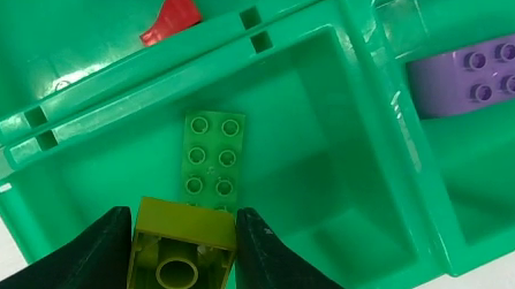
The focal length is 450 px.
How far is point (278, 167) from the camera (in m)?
0.25
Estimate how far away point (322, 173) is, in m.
0.25
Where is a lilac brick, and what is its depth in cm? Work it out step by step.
Pixel: (491, 73)
Edges: (464, 47), (482, 108)
Span in the image = sqrt((482 - 464)^2 + (108 - 47)^2) = 64 px
True span ≈ 3.2 cm
Distance = focal length * true span / span in the image = 450 * 3.2 / 64 = 22.5 cm
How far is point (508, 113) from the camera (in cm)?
24.4
